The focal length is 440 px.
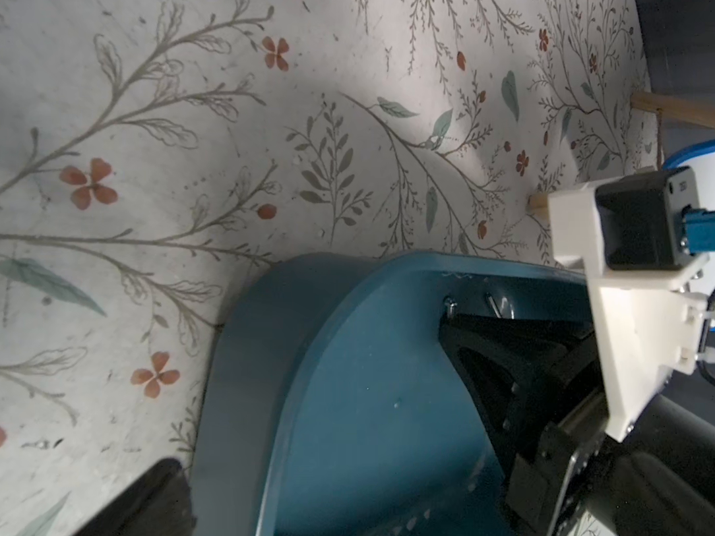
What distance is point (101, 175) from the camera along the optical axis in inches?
5.43

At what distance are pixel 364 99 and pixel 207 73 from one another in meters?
0.071

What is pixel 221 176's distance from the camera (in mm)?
161

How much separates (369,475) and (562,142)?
26.4cm

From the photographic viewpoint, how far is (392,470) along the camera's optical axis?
25.3 cm

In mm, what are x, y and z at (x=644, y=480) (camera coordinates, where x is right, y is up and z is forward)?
(56, -38, 84)

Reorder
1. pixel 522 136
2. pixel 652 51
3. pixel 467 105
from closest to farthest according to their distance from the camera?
pixel 467 105 → pixel 522 136 → pixel 652 51

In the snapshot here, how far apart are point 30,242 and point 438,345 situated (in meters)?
0.197

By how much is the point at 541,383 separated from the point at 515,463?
0.128ft

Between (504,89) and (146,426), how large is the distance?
0.822ft

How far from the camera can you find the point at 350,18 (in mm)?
183

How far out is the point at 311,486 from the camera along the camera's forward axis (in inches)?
8.46

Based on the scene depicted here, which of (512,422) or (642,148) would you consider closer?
(512,422)

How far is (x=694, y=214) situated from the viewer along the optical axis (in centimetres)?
15.3

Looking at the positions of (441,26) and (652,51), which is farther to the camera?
(652,51)

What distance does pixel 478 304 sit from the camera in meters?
0.280

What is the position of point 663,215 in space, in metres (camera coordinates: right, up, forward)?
(0.107, 0.017, 0.144)

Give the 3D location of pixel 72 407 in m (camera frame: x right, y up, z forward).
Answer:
(-0.085, -0.038, 0.146)

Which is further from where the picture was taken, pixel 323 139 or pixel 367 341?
pixel 367 341

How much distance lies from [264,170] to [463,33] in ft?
0.464

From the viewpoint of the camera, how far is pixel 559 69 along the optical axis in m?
0.308

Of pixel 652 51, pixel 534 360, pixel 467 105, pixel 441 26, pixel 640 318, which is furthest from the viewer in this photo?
pixel 652 51

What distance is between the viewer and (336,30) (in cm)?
17.9
